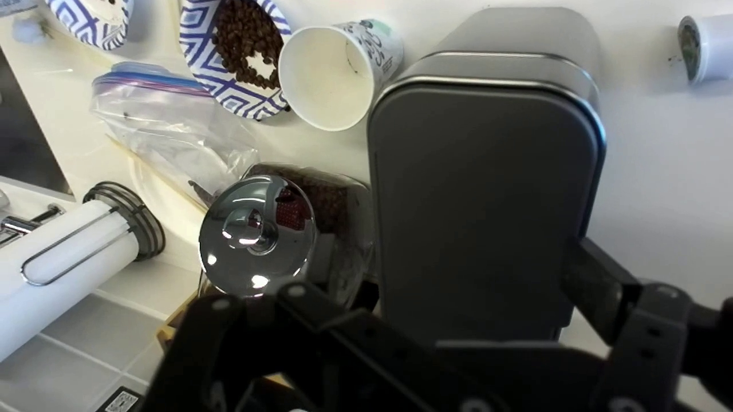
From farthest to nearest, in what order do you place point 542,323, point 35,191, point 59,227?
point 35,191 → point 59,227 → point 542,323

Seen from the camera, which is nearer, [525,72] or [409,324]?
[525,72]

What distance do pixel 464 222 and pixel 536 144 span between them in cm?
6.4

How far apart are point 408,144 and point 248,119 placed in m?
0.36

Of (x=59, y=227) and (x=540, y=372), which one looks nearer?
(x=540, y=372)

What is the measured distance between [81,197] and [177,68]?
458mm

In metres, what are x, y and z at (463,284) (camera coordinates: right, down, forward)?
(0.062, 0.050, 0.277)

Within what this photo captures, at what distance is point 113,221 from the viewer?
27.85 inches

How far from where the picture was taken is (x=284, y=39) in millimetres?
429

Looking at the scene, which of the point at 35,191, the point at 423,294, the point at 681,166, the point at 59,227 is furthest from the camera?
the point at 35,191

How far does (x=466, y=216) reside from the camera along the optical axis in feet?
0.81

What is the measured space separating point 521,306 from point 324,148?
333 millimetres

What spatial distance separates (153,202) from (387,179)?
59.9cm

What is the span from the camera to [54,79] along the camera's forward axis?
0.66 m

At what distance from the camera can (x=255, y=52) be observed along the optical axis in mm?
492

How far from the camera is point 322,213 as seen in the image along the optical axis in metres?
0.44

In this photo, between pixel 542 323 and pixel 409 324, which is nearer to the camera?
pixel 542 323

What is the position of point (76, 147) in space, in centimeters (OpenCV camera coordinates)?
(-51.6, -10.6, 74.0)

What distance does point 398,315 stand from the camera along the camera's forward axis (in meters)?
0.32

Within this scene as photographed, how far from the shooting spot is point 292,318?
10.5cm

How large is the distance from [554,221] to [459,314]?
0.10 metres

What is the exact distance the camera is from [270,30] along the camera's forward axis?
1.500 feet

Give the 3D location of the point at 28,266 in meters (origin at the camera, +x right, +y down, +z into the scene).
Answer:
(-0.481, 0.083, 0.593)
